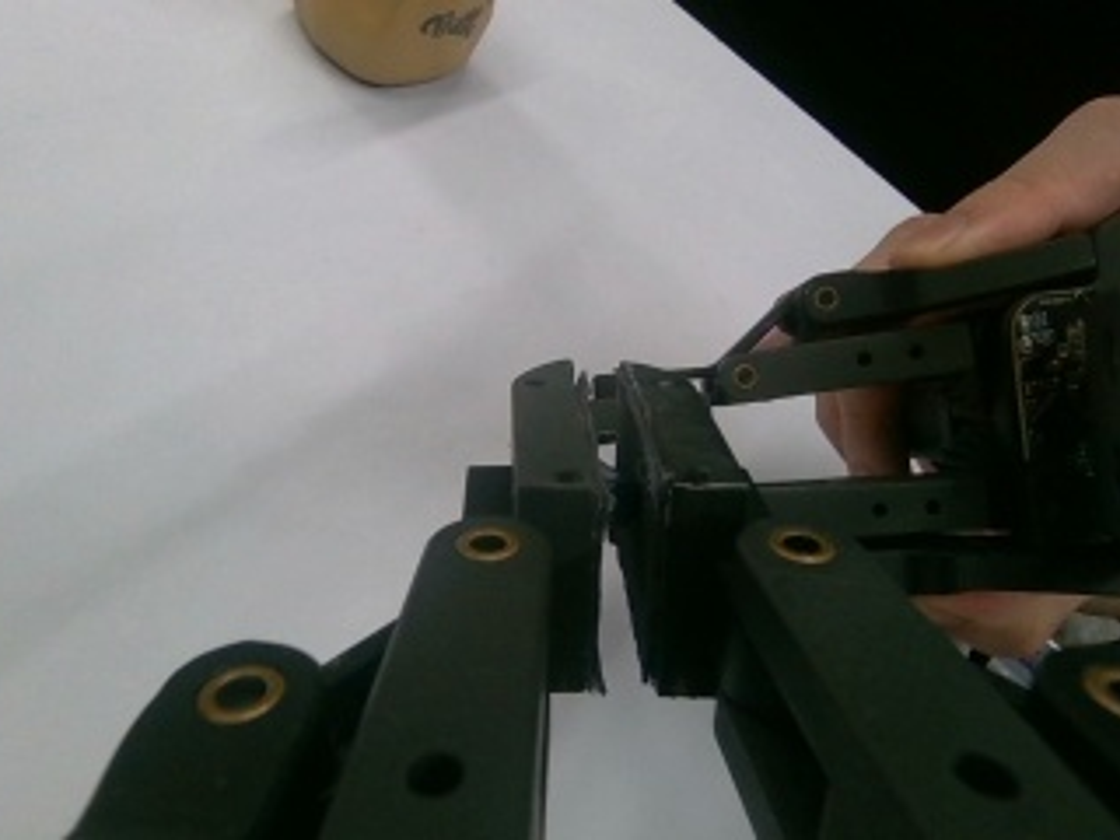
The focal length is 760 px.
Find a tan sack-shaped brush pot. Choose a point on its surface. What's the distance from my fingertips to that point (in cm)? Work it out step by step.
Where the fingertips would meet: pixel (588, 433), depth ~ 11.2 cm
Tan sack-shaped brush pot: pixel (400, 43), depth ~ 30.3 cm
Ahead = object depth - fingertip depth = 30.3 - 11.2 = 19.1 cm
Right of the fingertips ~ -5.8 cm
Down from the fingertips ~ -15.3 cm
Straight-line distance = sqrt(ahead**2 + right**2 + down**2) = sqrt(19.1**2 + (-5.8)**2 + (-15.3)**2) = 25.2 cm
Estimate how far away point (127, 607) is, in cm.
18.2
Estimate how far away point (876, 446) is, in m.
0.18
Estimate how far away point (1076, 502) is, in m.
0.14
